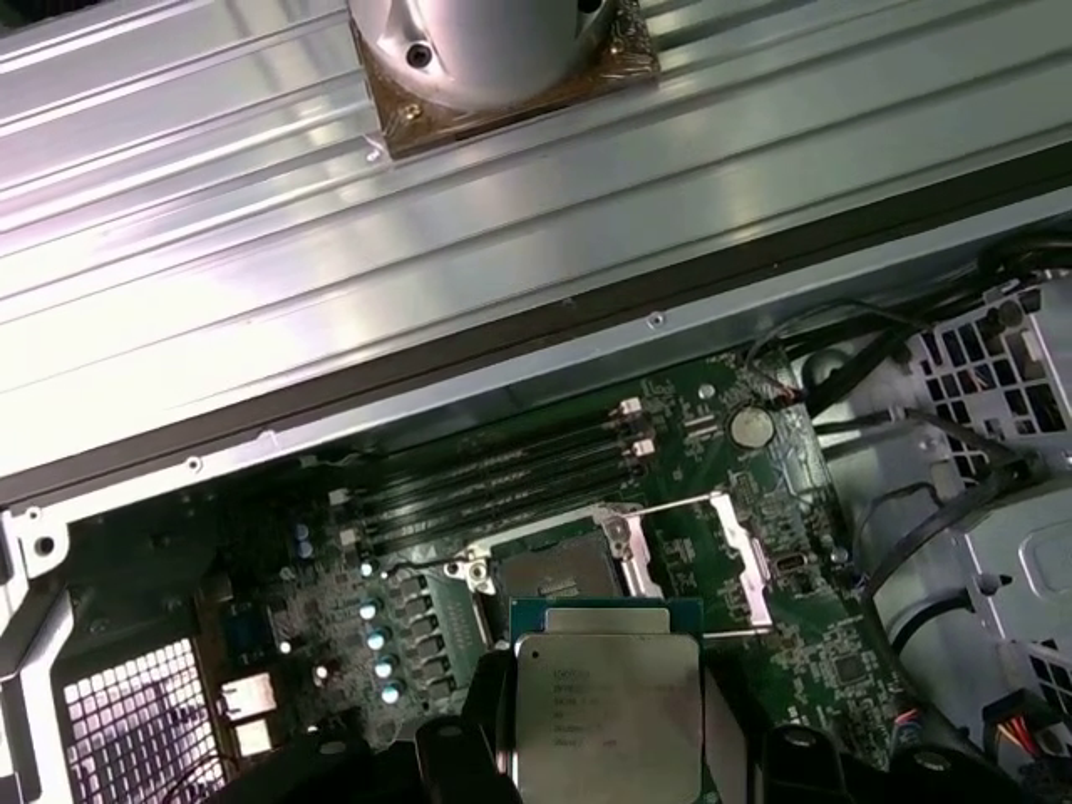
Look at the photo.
The distance from the camera to the cpu comes out to 143 millimetres.
The distance from the camera to the coin battery comes out to 321 millimetres.
The span of the coin battery from edge to edge is 23 millimetres.
A string stretched from the cpu at x=602, y=721 to the coin battery at x=751, y=429 would measure 209 millimetres.
